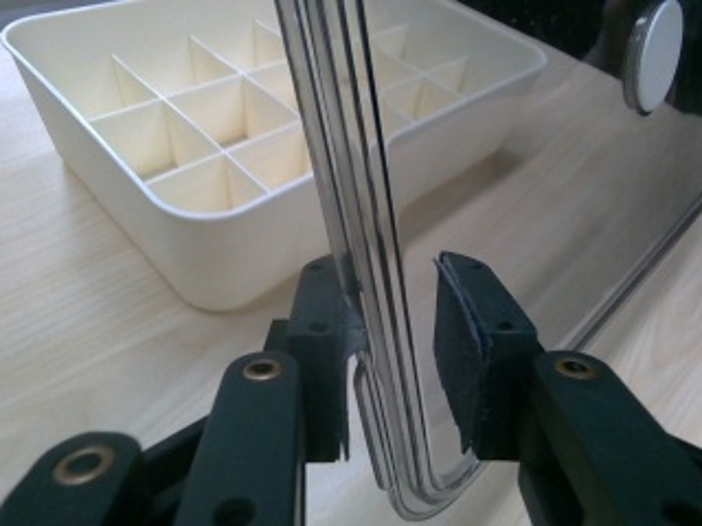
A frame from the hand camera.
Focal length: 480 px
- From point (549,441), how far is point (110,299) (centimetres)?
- About 23.1 cm.
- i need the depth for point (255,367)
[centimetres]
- About 7.2 cm.
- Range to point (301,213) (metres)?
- About 0.222 m.
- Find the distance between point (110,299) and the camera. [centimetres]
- About 24.1 cm.
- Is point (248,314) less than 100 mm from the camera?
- No.
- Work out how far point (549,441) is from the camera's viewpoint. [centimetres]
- About 6.5 cm.
